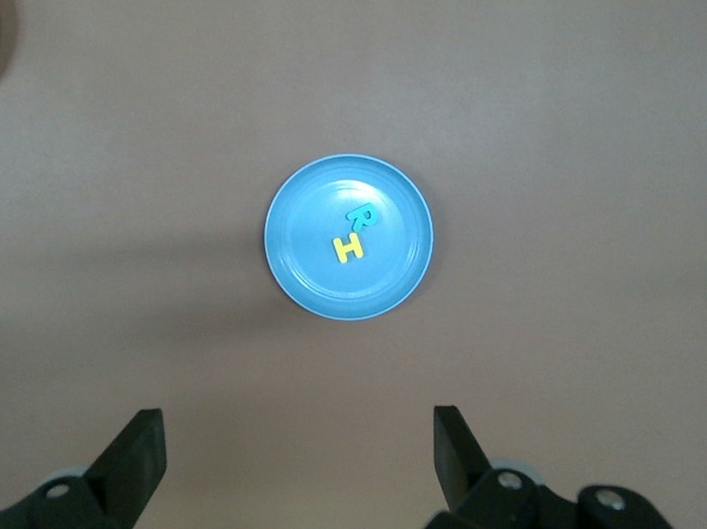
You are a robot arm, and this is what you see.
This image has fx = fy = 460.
How far forward until the jaws are level with the blue plate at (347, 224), in centimeters?

39.5 centimetres.

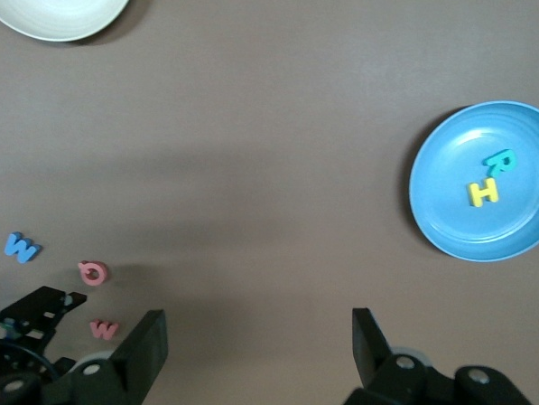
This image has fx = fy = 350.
How far forward until the jaws are level with the blue plate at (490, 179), in centimeters?

26.9 centimetres.

